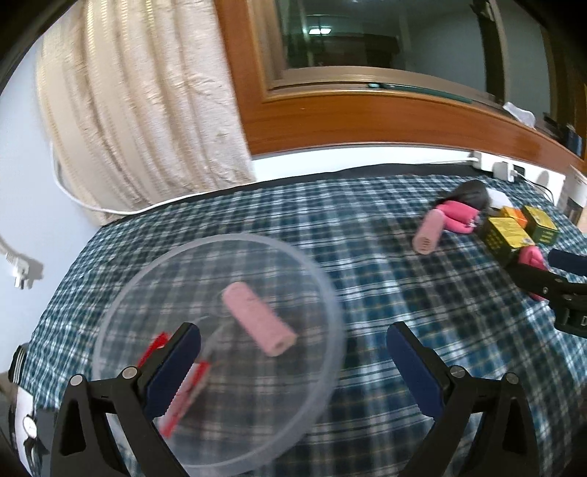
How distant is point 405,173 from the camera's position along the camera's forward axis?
39.4 cm

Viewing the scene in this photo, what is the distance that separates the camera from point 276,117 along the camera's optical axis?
1.161 feet

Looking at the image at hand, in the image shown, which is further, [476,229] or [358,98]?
[358,98]

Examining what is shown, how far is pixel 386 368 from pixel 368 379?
0.016 metres

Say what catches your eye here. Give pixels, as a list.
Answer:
- red packet (183, 385)
- clear bowl (323, 279)

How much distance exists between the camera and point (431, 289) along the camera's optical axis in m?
0.190

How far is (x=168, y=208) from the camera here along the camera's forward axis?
412 mm

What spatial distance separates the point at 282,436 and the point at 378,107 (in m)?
0.482

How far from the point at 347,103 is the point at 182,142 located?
0.315m

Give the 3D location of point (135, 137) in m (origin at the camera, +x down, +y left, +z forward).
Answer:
(-0.222, 0.294, 0.294)

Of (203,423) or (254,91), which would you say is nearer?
(203,423)

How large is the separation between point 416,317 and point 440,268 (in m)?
0.075

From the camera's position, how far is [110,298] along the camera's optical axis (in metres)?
0.235

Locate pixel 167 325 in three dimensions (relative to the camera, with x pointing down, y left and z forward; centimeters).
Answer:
(6.9, 13.2, 19.9)

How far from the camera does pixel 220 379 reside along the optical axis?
0.153 metres

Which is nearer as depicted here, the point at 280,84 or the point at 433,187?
the point at 433,187

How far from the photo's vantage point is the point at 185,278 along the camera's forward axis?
0.813 feet

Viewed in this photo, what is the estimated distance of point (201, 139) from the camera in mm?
345
